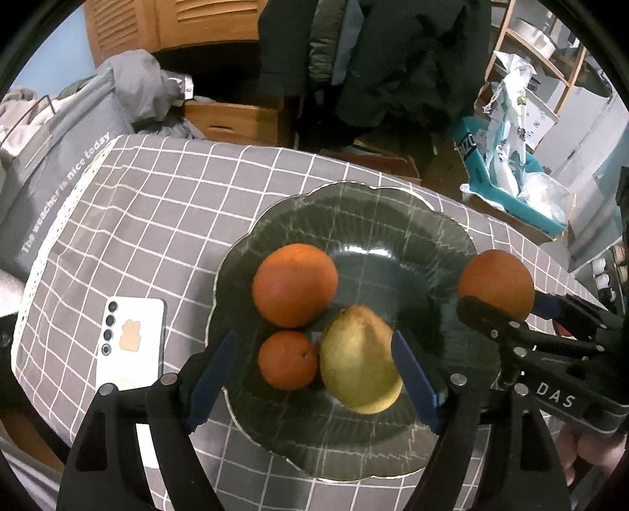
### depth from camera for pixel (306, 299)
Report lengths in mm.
161 millimeters

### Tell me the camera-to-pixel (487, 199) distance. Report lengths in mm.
375 millimeters

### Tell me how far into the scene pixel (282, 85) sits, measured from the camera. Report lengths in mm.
386 millimeters

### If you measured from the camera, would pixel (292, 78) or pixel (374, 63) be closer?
pixel (374, 63)

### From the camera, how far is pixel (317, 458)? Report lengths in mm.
153 millimeters

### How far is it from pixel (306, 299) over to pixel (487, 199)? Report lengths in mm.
439 millimeters

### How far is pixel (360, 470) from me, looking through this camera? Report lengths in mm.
149 millimeters

